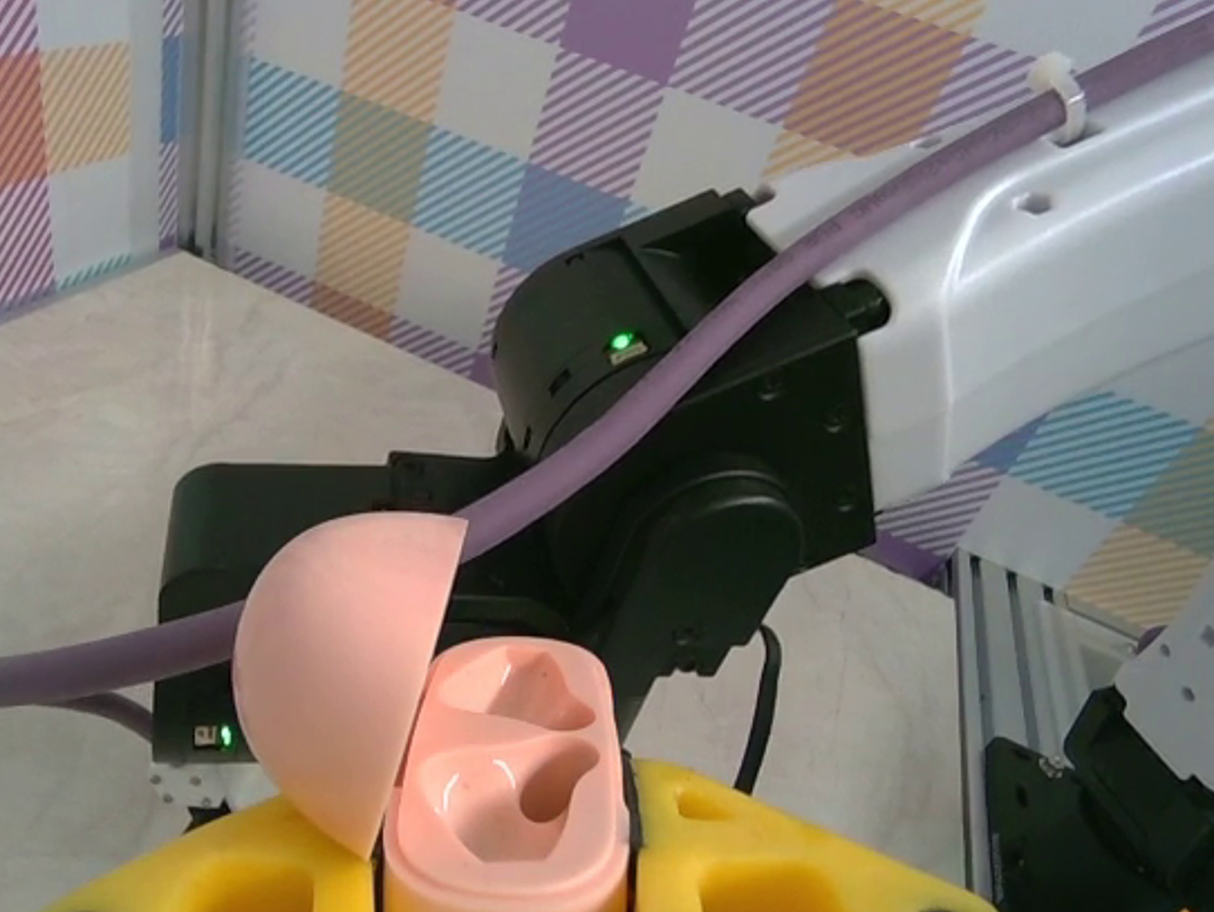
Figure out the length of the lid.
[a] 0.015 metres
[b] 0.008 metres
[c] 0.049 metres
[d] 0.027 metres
[d]
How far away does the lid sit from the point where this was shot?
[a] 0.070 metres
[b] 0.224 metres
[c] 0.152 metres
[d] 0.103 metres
[a]
